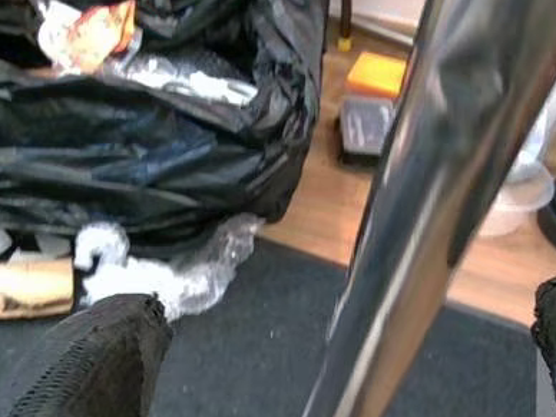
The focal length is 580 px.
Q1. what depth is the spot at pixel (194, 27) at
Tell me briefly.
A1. Roughly 759 mm from the viewpoint.

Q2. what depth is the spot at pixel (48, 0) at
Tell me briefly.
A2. Roughly 801 mm from the viewpoint.

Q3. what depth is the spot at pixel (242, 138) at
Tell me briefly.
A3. Roughly 568 mm from the viewpoint.

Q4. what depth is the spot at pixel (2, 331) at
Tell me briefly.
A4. Roughly 594 mm from the viewpoint.

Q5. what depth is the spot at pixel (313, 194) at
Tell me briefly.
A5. Roughly 828 mm from the viewpoint.

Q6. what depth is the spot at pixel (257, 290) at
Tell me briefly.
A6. Roughly 675 mm from the viewpoint.

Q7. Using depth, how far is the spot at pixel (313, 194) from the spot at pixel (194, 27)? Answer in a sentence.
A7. That's roughly 269 mm.

